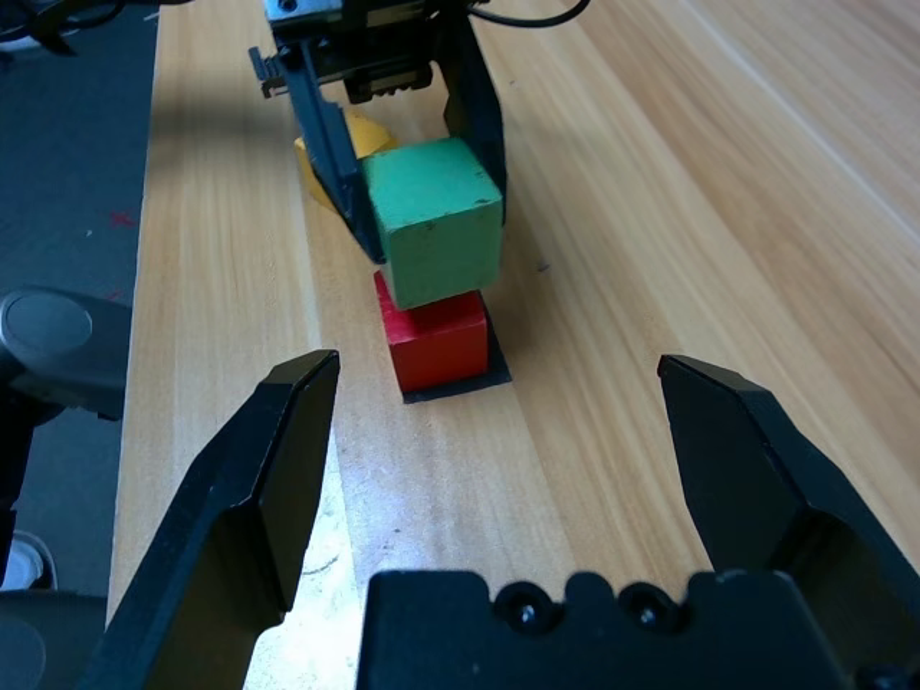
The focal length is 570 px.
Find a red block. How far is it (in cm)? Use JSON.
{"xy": [439, 342], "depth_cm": 23.0}
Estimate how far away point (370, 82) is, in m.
0.233
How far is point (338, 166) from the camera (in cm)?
19.8
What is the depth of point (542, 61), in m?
0.394
